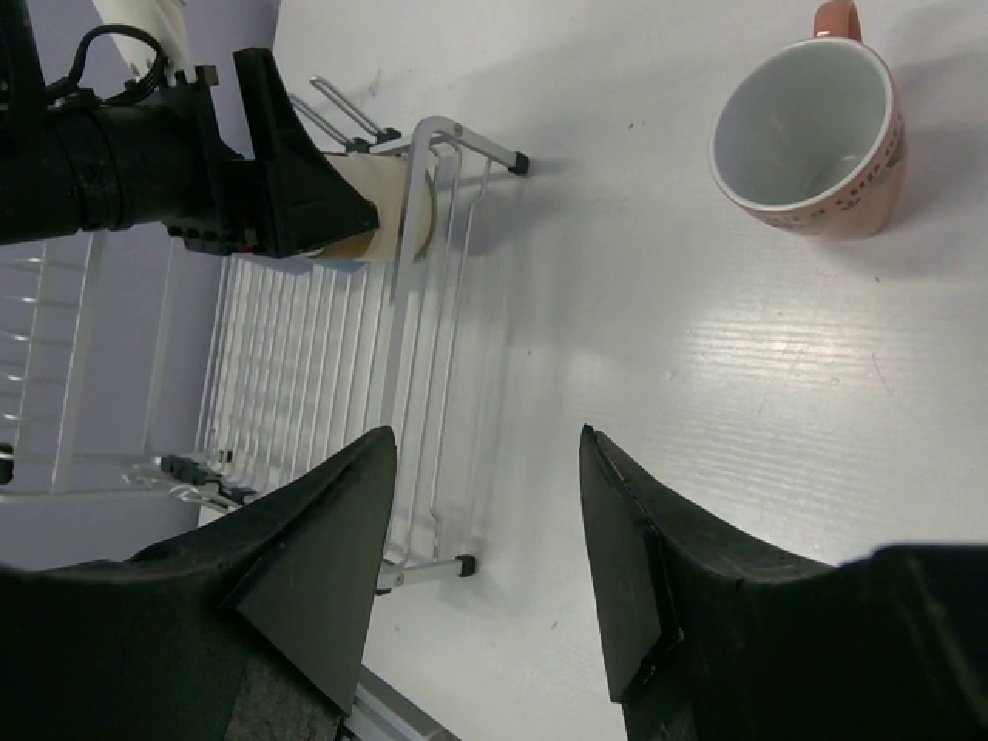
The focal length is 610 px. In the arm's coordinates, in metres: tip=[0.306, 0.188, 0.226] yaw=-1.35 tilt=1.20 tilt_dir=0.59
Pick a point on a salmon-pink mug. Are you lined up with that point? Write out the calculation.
Salmon-pink mug: at (808, 145)
Going straight down, the gripper lands at: (789, 459)
Gap right in the picture ~ 0.031 m
Gap up in the picture ~ 0.145 m
Picture right, in the arm's axes = (cos(yaw), sin(yaw)) = (cos(-1.35), sin(-1.35)) = (0.219, -0.976)
Picture up, in the arm's axes = (-sin(yaw), cos(yaw)) = (0.976, 0.219)
Move = gap right * picture right + gap up * picture up = 0.031 * (0.219, -0.976) + 0.145 * (0.976, 0.219) = (0.148, 0.001) m
Target = tip + move = (0.306, 0.188) + (0.148, 0.001) = (0.454, 0.189) m
Length of the move = sqrt(0.148**2 + 0.001**2) = 0.148 m
Lined up (within 0.02 m)? 0.148 >= 0.02, so no
